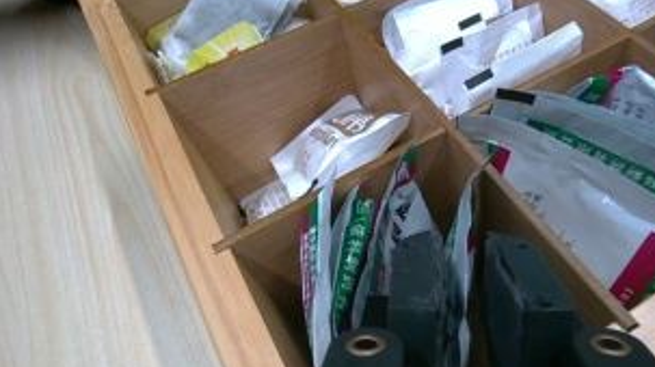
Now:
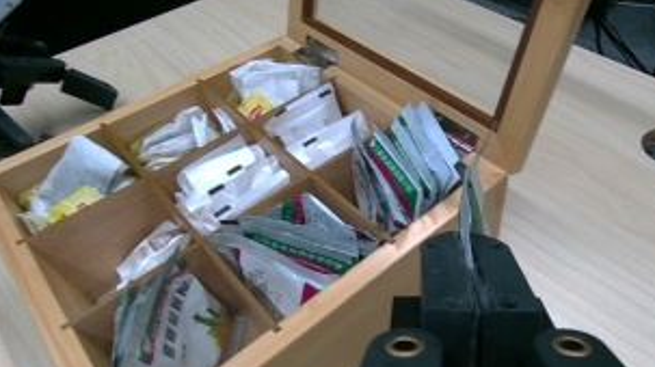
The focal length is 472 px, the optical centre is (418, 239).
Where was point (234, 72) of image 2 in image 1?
out of view
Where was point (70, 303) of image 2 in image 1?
[216, 201]
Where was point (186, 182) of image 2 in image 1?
[395, 32]
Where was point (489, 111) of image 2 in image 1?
out of view
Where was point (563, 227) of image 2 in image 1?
out of view
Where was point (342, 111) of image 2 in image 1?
out of view
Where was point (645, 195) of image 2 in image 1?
out of view
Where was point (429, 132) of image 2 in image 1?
out of view
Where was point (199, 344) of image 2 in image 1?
hidden
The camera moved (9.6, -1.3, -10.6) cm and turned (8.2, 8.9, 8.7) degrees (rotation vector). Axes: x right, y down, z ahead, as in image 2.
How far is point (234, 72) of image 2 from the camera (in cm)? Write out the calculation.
Match in image 1: out of view, so can't triangulate
Depth ≈ 33.7 cm
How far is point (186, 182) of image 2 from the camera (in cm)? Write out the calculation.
Match in image 1: (395, 32)
Lens distortion: small
Corrected for the turn = (395, 32) rotated by (-8.2, -8.9, -8.7) degrees = (298, 115)
Parallax in x = 298 - 186 = 112 px
Pixels from centre = 298 - 418 = -120 px
Depth = (focal length × move right - pixels from centre × move ahead) / parallax = (472 × 9.6 - (-120) × (-10.6)) / 112 = (4531.2 - 1272) / 112 = 3259.2 / 112 = 29.1 cm
